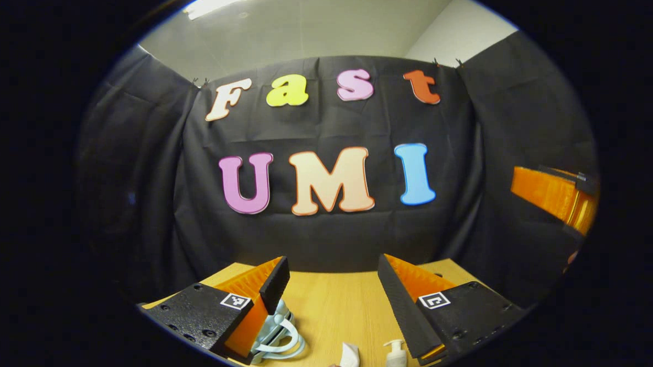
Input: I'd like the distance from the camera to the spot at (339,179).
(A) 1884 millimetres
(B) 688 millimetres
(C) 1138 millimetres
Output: B
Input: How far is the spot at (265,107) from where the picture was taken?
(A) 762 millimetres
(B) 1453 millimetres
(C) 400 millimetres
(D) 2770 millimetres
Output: A
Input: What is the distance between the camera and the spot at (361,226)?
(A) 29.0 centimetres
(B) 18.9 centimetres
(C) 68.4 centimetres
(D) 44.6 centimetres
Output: C
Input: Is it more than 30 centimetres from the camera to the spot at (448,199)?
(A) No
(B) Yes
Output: B
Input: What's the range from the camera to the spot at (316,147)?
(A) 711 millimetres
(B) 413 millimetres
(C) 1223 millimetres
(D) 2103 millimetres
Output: A
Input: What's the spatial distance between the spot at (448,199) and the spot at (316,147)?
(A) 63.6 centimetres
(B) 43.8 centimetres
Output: A
